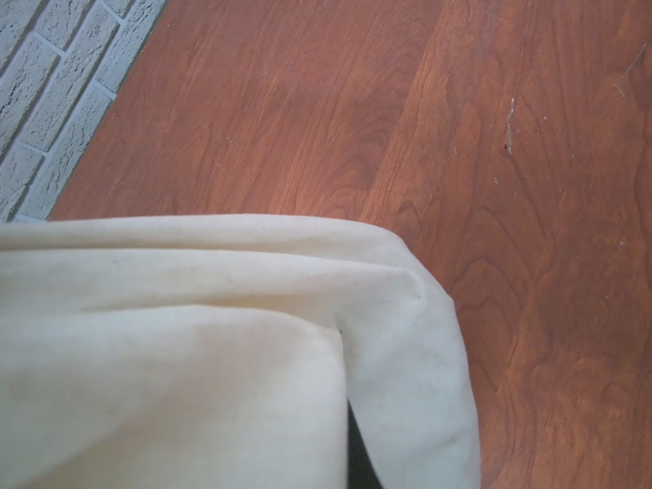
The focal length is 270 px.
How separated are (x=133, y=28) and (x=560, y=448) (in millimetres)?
837

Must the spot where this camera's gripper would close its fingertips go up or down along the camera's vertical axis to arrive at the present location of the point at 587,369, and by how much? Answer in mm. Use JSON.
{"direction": "down", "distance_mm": 30}

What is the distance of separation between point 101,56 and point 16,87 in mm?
143

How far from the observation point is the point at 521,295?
211 millimetres

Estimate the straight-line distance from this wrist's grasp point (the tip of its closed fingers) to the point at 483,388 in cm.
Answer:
16.7

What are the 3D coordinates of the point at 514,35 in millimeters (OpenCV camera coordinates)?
(187, -193, 268)

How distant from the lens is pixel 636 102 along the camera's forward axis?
0.219 m

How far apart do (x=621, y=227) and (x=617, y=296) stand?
0.048m

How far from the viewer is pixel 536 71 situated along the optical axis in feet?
0.826

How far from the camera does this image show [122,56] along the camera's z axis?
54.0 cm

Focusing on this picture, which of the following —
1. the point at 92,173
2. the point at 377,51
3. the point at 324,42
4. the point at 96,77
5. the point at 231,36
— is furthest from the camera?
the point at 96,77

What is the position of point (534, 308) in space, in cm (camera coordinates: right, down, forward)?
(15.6, 4.5, 20.7)

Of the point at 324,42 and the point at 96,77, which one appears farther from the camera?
the point at 96,77

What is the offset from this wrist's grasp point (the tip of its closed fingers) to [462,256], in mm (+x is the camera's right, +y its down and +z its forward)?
(115, -40, 136)

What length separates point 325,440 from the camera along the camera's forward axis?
0.085 m

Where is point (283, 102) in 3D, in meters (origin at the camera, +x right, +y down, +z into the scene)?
(-0.055, -0.169, 0.349)

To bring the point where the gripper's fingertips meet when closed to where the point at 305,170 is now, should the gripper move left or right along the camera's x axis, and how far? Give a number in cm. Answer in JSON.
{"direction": "left", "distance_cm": 2.4}

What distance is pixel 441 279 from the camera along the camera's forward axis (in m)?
0.233

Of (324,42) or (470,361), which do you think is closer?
(470,361)

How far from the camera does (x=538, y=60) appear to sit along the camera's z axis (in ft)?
0.832

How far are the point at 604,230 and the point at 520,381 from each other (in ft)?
0.402

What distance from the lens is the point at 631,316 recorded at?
0.616 ft

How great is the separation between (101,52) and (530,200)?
72.4 cm

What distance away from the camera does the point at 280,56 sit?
373 millimetres

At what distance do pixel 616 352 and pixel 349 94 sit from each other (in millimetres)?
314

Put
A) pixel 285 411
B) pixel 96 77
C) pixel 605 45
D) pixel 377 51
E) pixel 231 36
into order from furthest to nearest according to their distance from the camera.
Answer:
pixel 96 77 → pixel 231 36 → pixel 377 51 → pixel 605 45 → pixel 285 411

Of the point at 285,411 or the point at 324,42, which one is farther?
the point at 324,42
